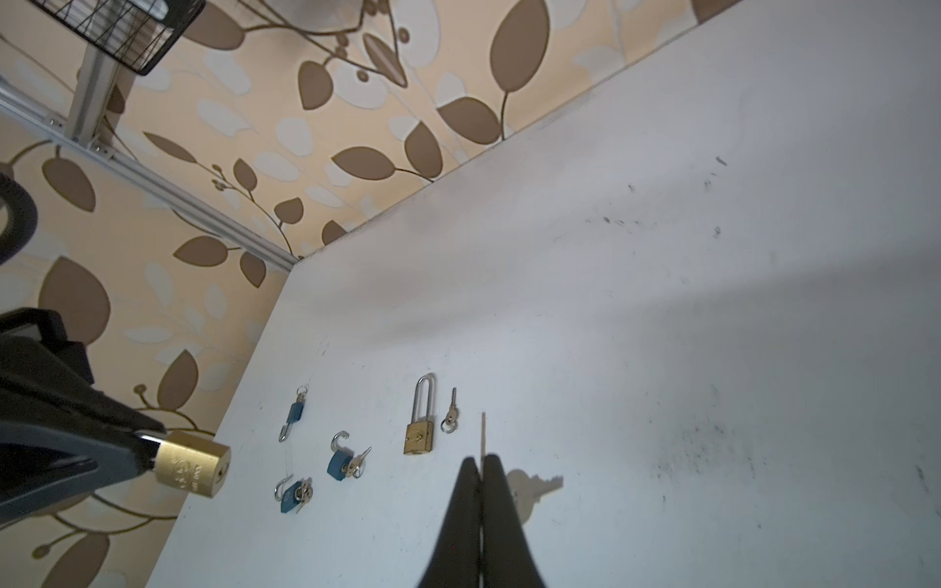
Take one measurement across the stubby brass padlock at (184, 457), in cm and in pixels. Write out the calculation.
Real span ≈ 2.2 cm
Edges: (176, 487), (191, 435)
Span in the image = √((191 − 176)² + (487 − 435)²) = 54 px
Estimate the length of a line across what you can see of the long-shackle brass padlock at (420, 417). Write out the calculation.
Real span ≈ 7.8 cm
Edges: (417, 454), (425, 375)
Span in the image = √((425 − 417)² + (454 − 375)²) = 79 px
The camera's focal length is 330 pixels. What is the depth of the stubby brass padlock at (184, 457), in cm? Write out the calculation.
Distance from the camera = focal length × real span / span in the image = 330 × 2.2 / 54 = 13.4 cm
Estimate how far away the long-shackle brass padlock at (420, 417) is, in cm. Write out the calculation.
Distance from the camera = focal length × real span / span in the image = 330 × 7.8 / 79 = 32.6 cm
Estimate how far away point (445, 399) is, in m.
0.337
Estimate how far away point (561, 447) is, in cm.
24.6
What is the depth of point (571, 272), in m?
0.316
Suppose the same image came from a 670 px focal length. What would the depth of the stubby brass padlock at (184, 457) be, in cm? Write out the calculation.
Distance from the camera = focal length × real span / span in the image = 670 × 2.2 / 54 = 27.3 cm
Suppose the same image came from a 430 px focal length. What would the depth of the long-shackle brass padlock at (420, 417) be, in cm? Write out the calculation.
Distance from the camera = focal length × real span / span in the image = 430 × 7.8 / 79 = 42.5 cm
